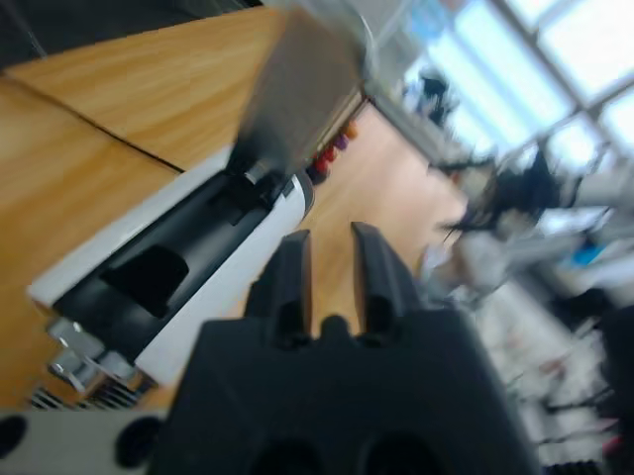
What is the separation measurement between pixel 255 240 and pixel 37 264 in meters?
0.28

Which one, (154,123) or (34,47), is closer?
(154,123)

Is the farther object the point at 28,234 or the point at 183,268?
the point at 28,234

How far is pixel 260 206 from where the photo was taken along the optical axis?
0.23 m

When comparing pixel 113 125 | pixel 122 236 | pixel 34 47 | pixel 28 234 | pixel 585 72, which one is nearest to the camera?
pixel 122 236

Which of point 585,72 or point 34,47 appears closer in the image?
point 34,47

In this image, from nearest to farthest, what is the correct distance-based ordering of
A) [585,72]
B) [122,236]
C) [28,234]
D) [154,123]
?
[122,236] → [28,234] → [154,123] → [585,72]

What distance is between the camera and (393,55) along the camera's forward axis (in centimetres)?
220.2

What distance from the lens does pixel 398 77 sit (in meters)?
2.30

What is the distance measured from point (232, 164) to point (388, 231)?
1.664ft

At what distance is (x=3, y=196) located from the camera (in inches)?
12.63

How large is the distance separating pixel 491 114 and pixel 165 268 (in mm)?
2817

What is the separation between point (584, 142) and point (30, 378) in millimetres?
3191

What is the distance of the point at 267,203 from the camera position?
0.24 m

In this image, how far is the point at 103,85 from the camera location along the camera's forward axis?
0.44 metres

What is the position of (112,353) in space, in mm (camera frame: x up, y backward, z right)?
(-52, -156, -112)

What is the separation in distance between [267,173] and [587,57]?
2780mm

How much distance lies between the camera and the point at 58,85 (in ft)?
1.31

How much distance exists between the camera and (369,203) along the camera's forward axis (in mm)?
684

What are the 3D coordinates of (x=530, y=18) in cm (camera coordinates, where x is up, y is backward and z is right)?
(156.7, -187.1, 136.0)

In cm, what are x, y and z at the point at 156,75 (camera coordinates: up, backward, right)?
(30.9, -49.7, -28.5)

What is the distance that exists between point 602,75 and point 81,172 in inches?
115.42

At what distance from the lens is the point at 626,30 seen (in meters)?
1.71
